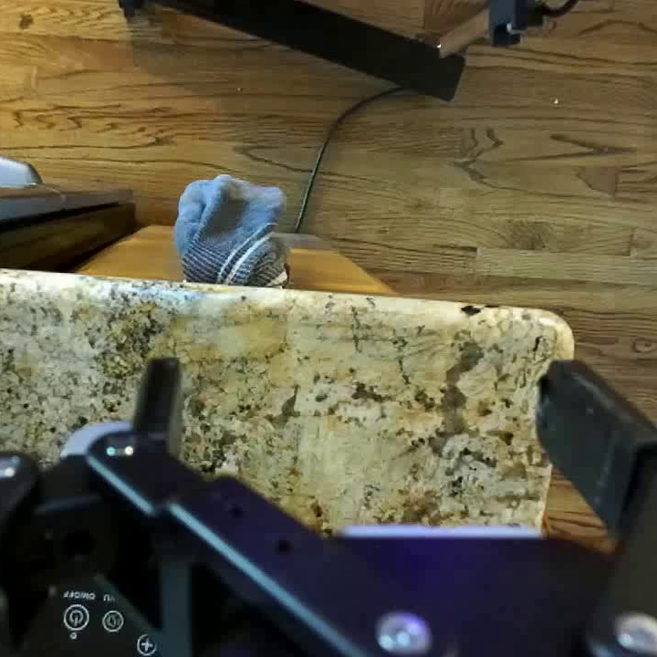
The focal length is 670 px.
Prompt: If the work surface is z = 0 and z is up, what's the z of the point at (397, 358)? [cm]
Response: 0.0 cm

